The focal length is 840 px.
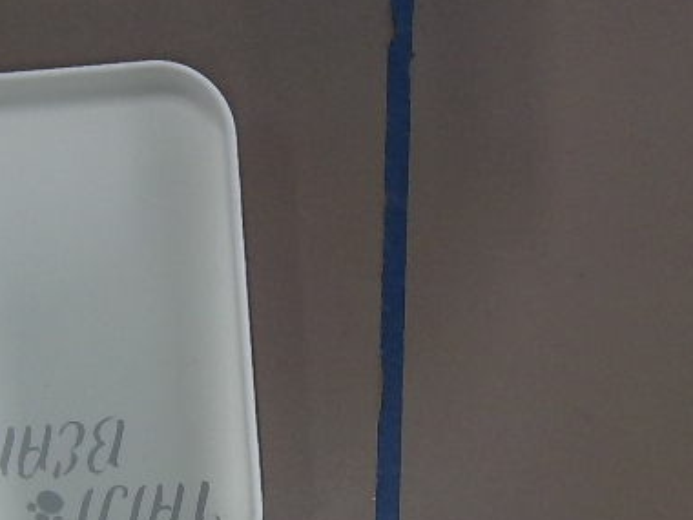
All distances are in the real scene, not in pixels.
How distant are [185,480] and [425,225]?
15.1cm

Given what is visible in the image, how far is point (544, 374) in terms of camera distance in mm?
366

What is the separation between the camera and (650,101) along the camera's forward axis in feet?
1.217

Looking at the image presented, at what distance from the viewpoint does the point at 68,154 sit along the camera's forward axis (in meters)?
0.358

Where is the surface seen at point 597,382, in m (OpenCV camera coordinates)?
(0.106, 0.052, 0.367)

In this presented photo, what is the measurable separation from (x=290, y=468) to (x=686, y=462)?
0.169 metres

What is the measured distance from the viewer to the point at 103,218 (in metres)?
0.358

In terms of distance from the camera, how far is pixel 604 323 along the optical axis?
36.8cm

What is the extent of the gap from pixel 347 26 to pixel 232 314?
0.434 feet

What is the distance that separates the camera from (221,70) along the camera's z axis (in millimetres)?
363

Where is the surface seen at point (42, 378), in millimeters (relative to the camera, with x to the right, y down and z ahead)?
(-132, 52, 356)

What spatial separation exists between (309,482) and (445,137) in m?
0.159

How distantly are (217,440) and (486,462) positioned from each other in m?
0.116

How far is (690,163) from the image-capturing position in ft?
1.217

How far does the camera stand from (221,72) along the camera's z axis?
1.192 ft

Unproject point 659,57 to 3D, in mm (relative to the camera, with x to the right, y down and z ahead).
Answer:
(130, -84, 371)

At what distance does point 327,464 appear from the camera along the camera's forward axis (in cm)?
36.1

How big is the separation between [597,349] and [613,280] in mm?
30
